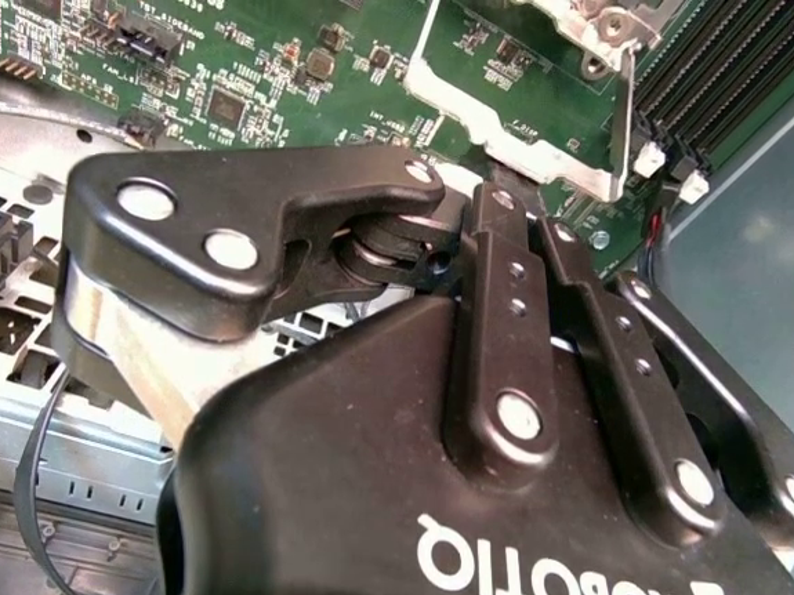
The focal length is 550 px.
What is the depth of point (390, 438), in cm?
7.1
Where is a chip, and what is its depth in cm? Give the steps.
Position in the image: (224, 109)
Edges: (210, 103), (242, 116)
Apparent size = sqrt((242 - 210)^2 + (116 - 103)^2) = 35 px
Physical size ≈ 1.0 cm
Depth = focal length * physical size / apparent size = 550 * 1.0 / 35 = 15.7 cm
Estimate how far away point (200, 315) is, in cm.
7.9
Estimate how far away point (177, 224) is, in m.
0.079
